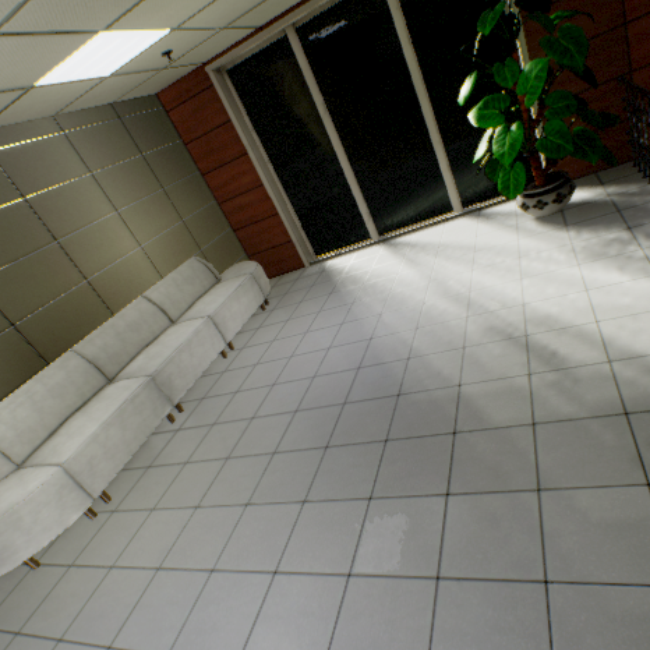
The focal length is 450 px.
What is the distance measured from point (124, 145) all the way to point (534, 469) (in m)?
6.41

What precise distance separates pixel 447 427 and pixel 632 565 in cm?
133

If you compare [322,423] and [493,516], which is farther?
[322,423]

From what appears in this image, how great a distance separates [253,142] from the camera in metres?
7.13

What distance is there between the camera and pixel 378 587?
2.22 meters

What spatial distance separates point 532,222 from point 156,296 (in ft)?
15.8

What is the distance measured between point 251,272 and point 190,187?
5.97 feet

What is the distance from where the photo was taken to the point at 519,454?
8.30ft

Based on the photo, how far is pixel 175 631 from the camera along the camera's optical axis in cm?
257

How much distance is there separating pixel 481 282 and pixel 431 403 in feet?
6.04

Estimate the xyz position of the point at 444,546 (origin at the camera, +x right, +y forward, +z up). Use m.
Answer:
(0.63, 2.25, -1.16)

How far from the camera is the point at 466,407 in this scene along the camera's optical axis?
307cm

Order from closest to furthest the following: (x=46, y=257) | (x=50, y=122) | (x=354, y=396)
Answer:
(x=354, y=396) → (x=46, y=257) → (x=50, y=122)

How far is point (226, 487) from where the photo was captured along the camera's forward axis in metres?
3.52

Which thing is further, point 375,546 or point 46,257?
point 46,257

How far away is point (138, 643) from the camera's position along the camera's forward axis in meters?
2.61

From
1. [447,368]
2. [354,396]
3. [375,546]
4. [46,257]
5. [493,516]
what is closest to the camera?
[493,516]

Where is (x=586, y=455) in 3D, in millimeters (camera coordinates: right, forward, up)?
(1432, 2325, -715)

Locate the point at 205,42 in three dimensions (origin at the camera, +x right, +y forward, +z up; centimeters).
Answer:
(-140, 559, 335)

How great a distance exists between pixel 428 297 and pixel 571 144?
2.05 meters

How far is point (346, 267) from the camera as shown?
22.7 feet

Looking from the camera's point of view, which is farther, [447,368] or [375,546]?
[447,368]

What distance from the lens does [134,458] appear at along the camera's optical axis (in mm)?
4638
